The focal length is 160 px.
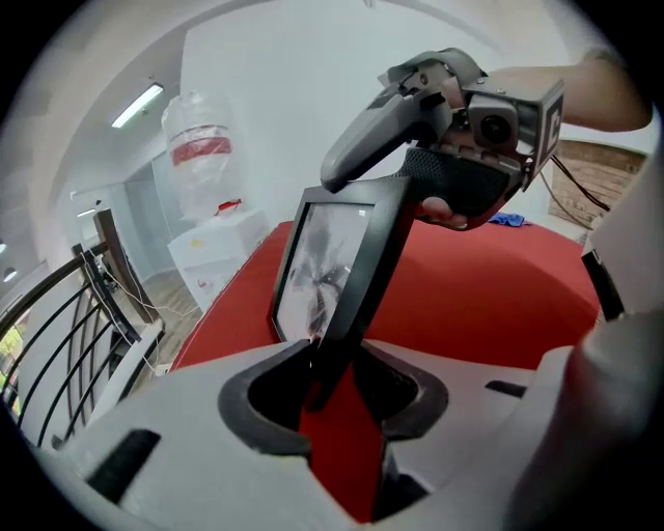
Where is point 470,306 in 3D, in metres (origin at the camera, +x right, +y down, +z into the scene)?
(0.173, 0.052, 0.156)

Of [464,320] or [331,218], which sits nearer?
[331,218]

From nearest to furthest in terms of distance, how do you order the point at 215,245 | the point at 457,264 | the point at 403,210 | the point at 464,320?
1. the point at 403,210
2. the point at 464,320
3. the point at 457,264
4. the point at 215,245

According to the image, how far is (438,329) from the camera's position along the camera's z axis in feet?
0.462

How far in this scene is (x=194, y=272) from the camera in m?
0.433

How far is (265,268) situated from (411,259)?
0.292 metres

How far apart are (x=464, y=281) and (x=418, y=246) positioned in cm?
14.4

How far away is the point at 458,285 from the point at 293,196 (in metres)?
0.690

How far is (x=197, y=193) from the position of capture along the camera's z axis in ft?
1.195

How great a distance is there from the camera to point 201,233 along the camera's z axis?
1.258 ft

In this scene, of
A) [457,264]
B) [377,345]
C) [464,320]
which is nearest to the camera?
[377,345]

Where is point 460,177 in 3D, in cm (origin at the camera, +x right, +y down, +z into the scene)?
(8.7, -6.0, 8.1)

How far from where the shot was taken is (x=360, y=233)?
0.263 feet

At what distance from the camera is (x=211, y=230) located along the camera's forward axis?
38.5 centimetres

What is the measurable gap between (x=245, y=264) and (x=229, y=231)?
0.147 meters

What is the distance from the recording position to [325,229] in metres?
0.112

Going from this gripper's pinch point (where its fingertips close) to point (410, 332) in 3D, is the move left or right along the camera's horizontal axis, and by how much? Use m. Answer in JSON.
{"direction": "right", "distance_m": 0.072}

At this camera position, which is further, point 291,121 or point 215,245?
point 291,121

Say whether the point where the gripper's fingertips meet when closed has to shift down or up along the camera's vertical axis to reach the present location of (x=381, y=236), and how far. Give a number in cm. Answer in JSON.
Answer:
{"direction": "up", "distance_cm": 6.6}

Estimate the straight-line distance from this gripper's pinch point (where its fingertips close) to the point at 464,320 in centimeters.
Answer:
14.5

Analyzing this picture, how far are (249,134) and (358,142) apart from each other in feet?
2.504

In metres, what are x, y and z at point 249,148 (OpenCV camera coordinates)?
(-0.367, -0.513, 0.547)

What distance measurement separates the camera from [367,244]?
0.241 ft

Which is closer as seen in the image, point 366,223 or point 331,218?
point 366,223

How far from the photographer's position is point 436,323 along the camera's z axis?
0.485 feet

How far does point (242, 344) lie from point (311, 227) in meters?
0.149

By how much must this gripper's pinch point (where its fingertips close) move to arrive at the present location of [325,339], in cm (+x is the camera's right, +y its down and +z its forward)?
(-1.3, -0.6, -1.7)
